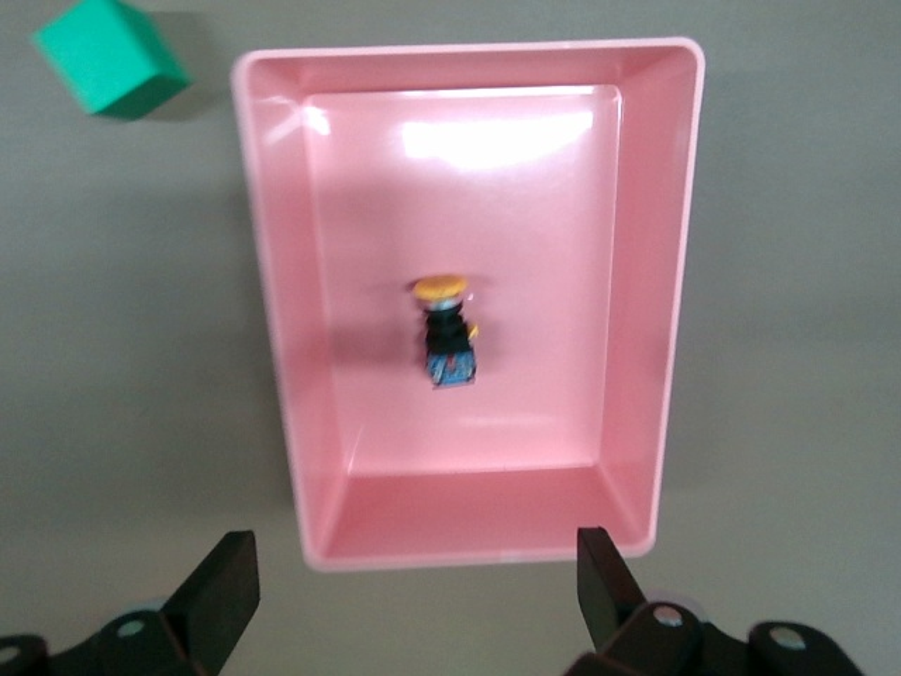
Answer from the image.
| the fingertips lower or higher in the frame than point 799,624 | Higher |
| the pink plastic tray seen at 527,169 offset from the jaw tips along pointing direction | 24cm |
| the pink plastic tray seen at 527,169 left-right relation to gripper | Right |
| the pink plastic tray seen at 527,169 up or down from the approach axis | Up |
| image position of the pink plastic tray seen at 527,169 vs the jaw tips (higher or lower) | Higher |
